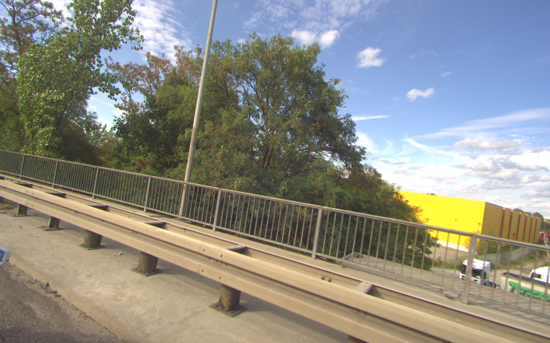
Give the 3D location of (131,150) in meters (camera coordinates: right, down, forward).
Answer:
(-6.51, -1.24, 12.67)

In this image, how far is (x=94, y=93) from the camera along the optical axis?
1238 cm

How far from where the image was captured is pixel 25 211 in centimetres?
549

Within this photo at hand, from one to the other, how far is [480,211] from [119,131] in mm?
87581

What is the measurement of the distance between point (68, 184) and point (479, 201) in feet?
294

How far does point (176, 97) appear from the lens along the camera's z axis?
10727 mm

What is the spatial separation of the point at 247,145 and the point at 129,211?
145 inches

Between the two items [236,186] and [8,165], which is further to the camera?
[8,165]

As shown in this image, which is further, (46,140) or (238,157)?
(46,140)

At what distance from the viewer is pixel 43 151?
12.2m

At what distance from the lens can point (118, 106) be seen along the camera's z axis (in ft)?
54.5

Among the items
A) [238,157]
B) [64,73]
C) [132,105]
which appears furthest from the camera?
[132,105]

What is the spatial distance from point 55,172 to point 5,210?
4.90 metres

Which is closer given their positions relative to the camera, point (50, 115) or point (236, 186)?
point (236, 186)

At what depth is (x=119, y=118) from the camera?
46.8 ft

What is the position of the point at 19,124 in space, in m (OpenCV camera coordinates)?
(-13.43, -2.77, 14.76)

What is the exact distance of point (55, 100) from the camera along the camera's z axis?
423 inches

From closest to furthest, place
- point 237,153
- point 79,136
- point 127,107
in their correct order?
point 237,153
point 127,107
point 79,136

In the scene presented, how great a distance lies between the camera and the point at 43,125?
12243 millimetres

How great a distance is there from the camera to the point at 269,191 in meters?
9.86

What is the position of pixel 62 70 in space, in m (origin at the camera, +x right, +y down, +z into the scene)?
(-8.34, -4.08, 10.99)

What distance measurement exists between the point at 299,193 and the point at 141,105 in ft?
38.5

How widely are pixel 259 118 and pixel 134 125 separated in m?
6.44
